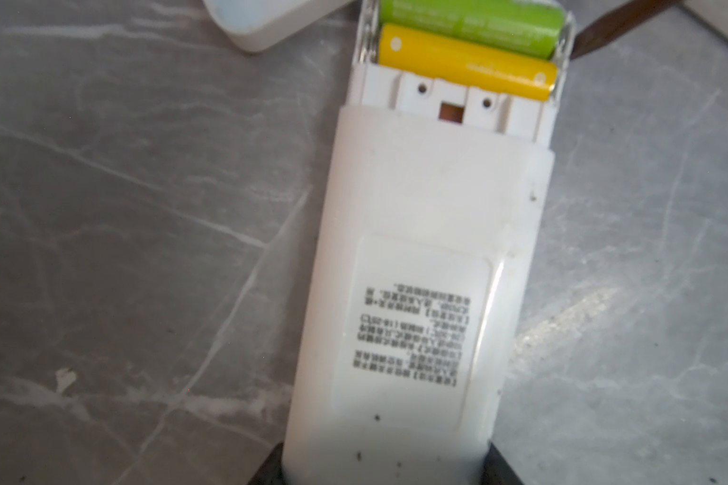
Is the yellow battery near column 435, row 56 at a distance of less than 21 centimeters from the tips of the gripper fingers?
yes
State whether the green battery near column 520, row 26 appears left or right of the gripper.
right
By how much should the gripper move forward to bring its tips level with the green battery near column 520, row 26 in cm? Round it.
3 centimeters
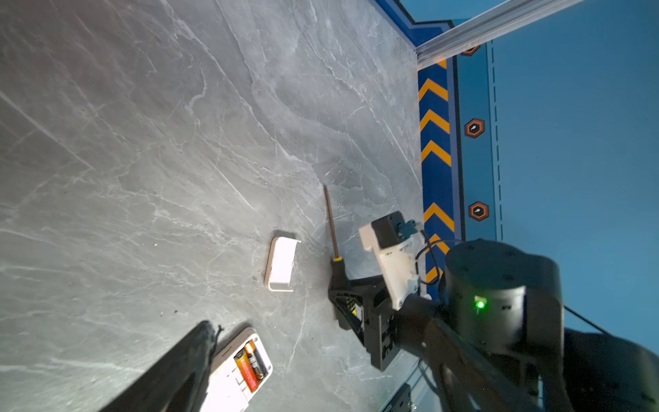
Is the red-orange battery near column 241, row 359 at a distance of less than 11 centimeters from the tips of the gripper fingers?
no
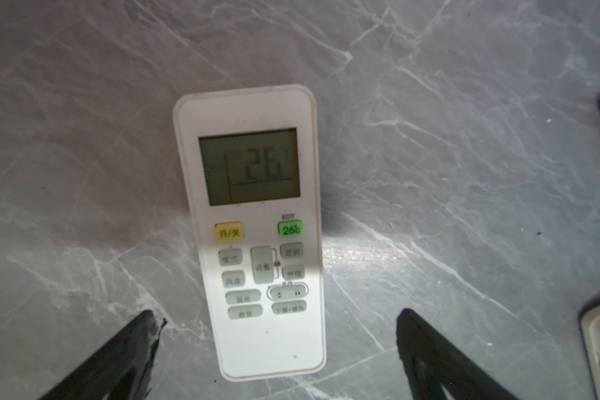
Is the white display remote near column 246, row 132 at a distance of less than 10 centimeters from the tips of the gripper fingers?
yes
